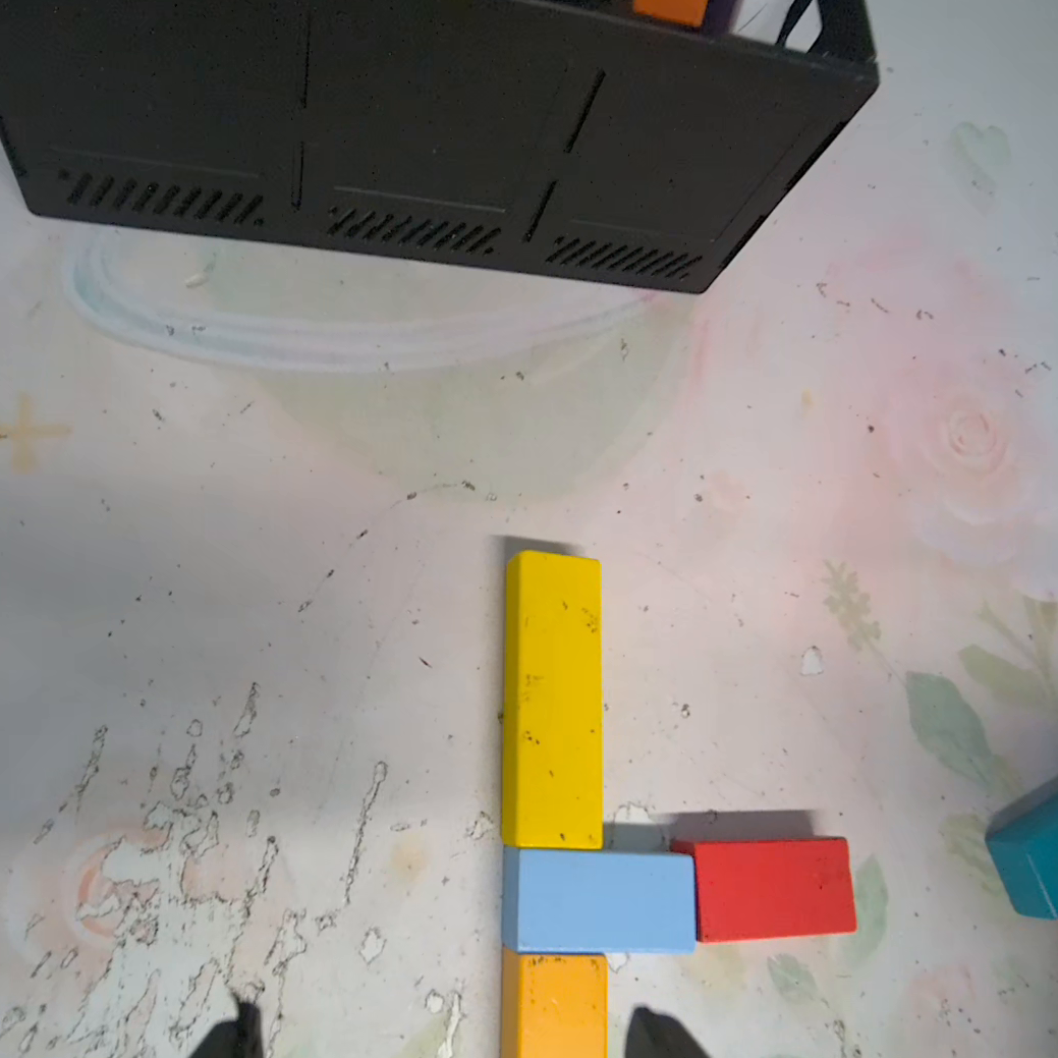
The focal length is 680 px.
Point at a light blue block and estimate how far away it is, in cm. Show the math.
Pixel: (583, 899)
Edges: (503, 899), (695, 907)
Apparent span = √((695 − 503)² + (907 − 899)²) = 192 px
Actual span ≈ 6.2 cm
Distance = focal length × actual span ÷ apparent span = 680 × 6.2 ÷ 192 = 22.0 cm
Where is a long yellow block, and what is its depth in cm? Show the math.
Pixel: (550, 815)
Edges: (505, 699), (602, 701)
Apparent span = √((602 − 505)² + (701 − 699)²) = 97 px
Actual span ≈ 3.2 cm
Distance = focal length × actual span ÷ apparent span = 680 × 3.2 ÷ 97 = 22.4 cm
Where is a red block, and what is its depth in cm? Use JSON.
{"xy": [774, 887], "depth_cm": 22.6}
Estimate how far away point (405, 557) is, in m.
0.232
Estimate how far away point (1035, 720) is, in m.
0.285
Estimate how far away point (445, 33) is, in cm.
17.8
